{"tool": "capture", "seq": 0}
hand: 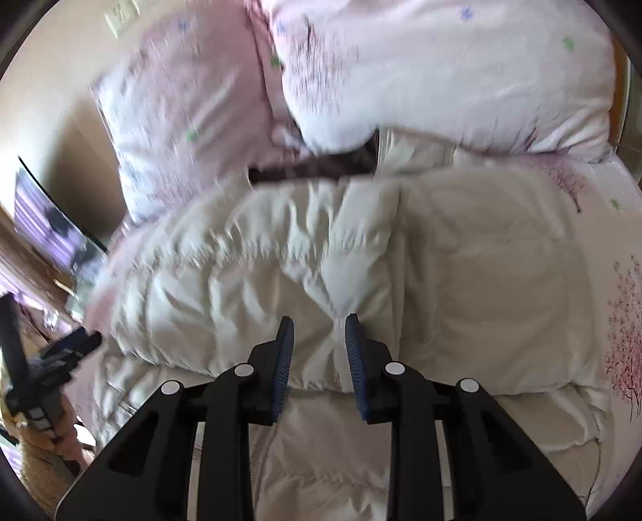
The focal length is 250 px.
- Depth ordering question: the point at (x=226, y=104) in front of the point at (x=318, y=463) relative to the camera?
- No
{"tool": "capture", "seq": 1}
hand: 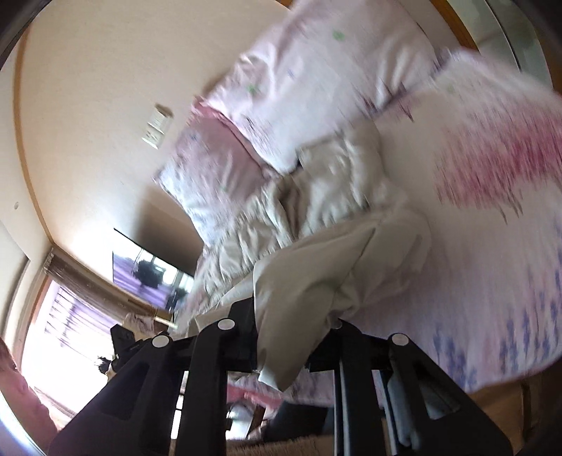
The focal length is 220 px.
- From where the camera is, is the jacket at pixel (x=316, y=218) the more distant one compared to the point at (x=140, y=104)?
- No
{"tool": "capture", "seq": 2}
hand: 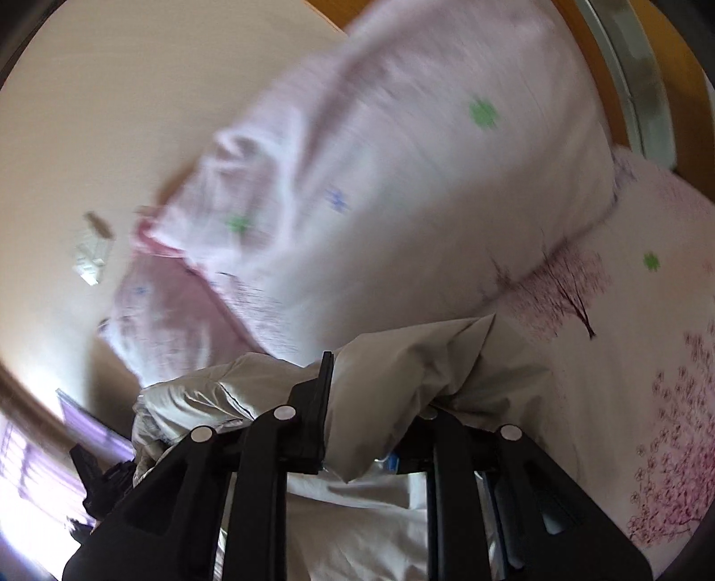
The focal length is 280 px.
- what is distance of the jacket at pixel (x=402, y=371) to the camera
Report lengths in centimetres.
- Estimated at 8.1 cm.
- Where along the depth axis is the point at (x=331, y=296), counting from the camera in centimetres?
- 26.1 cm or so.
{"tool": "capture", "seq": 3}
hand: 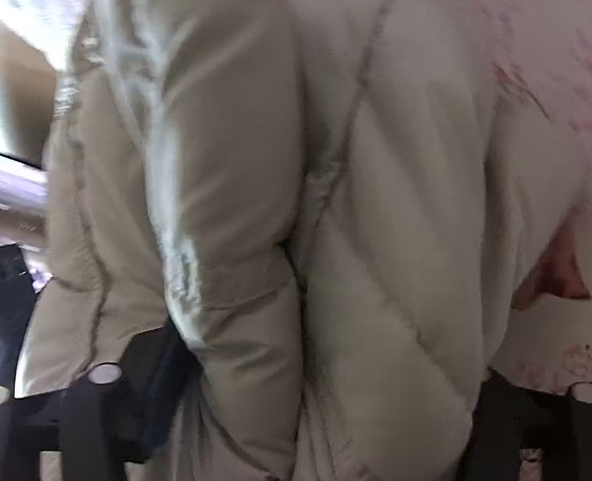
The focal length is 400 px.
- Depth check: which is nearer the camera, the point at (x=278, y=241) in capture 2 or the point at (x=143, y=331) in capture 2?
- The point at (x=278, y=241) in capture 2, by the look of it.
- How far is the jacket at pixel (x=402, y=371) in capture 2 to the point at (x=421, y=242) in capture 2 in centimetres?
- About 14.5 cm apart.
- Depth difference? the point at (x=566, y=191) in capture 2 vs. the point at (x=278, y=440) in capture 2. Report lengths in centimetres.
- Something like 10.5 cm.
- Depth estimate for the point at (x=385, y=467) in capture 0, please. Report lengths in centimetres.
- Looks like 9.6 cm.
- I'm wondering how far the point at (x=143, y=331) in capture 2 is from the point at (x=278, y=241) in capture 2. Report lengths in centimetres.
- Around 35.9 cm.
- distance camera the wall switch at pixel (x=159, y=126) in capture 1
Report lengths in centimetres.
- Its depth is about 63.1 cm.
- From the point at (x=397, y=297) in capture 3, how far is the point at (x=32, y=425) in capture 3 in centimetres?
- It's about 8.6 cm.
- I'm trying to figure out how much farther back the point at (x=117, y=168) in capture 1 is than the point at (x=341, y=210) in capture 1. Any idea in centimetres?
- By about 53.0 cm.
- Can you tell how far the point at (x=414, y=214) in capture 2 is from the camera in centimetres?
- I'd say 19.4 cm.
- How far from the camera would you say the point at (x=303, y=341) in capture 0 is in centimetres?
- Estimated at 14.4 cm.
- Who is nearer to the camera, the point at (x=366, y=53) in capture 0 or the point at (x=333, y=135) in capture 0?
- Going with the point at (x=366, y=53) in capture 0.
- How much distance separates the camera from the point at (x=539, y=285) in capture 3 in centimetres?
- Depth: 10.5 cm.
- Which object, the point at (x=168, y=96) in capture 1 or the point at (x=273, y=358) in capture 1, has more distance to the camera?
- The point at (x=168, y=96) in capture 1 is deeper.
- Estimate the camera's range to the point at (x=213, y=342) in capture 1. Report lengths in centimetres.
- The camera is 6.7 cm from the point at (x=213, y=342) in capture 1.
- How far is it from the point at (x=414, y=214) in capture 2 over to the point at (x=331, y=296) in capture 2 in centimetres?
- Looks like 11.3 cm.
